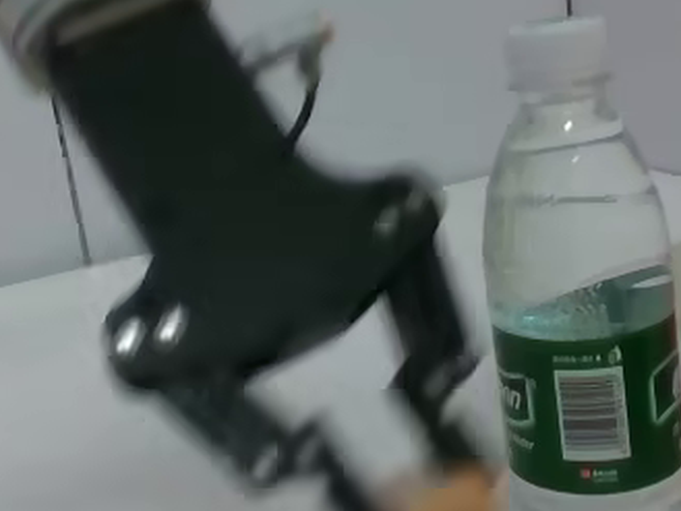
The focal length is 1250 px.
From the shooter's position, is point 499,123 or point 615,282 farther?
point 499,123

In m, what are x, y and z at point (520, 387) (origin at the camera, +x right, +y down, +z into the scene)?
(0.059, 0.043, 0.416)

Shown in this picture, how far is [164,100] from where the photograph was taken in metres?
0.313

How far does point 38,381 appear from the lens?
669mm

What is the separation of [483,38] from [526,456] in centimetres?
58.6

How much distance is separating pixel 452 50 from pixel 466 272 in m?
0.257

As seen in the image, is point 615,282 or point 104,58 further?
point 615,282

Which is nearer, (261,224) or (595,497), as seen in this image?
(261,224)

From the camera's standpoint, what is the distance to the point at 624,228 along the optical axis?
1.295 ft

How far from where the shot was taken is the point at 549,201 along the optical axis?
0.396 m

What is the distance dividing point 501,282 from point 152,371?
0.143 metres

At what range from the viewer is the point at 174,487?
0.523 m

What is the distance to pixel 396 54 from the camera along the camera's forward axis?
939mm

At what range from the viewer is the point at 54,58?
0.313 metres

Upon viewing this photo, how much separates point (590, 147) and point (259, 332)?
140 mm

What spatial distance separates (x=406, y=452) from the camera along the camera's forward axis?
527 millimetres

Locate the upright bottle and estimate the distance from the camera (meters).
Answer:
(586, 307), 0.397 meters

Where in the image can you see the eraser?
(450,505)

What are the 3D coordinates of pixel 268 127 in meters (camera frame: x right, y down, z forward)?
(-0.018, -0.032, 0.315)
